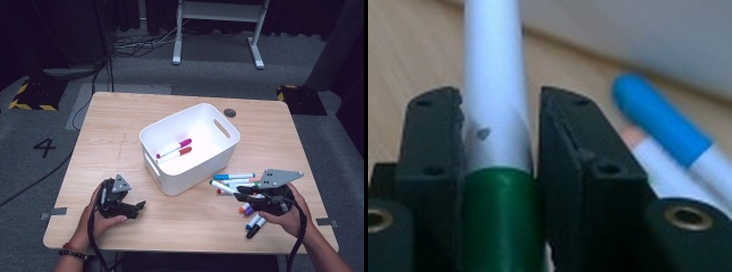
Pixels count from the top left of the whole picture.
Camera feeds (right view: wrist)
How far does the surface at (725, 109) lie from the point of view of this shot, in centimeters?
26.2cm

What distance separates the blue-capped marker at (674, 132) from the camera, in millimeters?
233mm

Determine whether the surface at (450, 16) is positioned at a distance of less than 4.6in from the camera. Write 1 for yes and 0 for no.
0

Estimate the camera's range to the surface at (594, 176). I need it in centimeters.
7.7cm

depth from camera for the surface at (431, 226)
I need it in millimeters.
75mm

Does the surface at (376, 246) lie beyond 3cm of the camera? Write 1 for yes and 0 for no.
1

